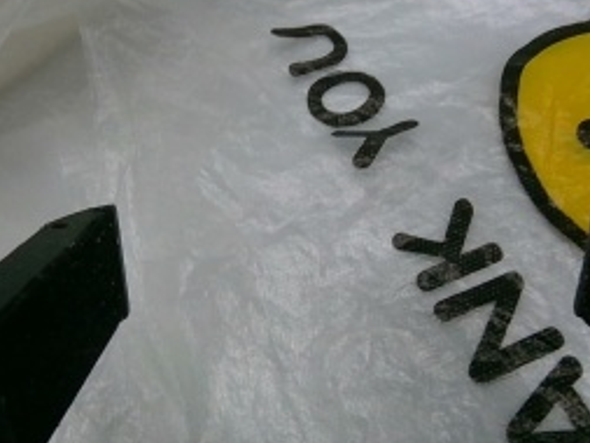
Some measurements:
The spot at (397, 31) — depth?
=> ~21 centimeters
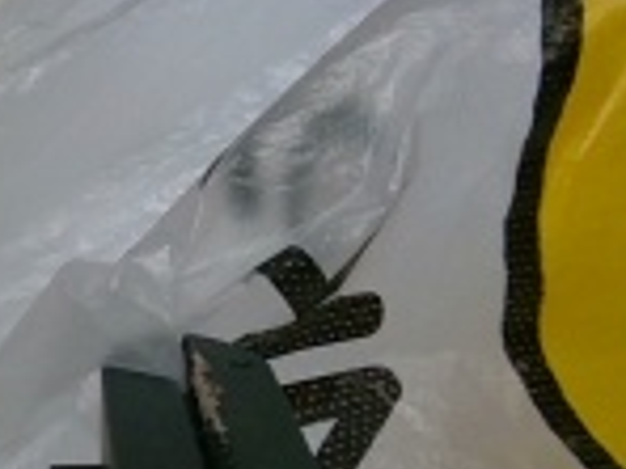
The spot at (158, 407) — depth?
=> ~9 centimeters
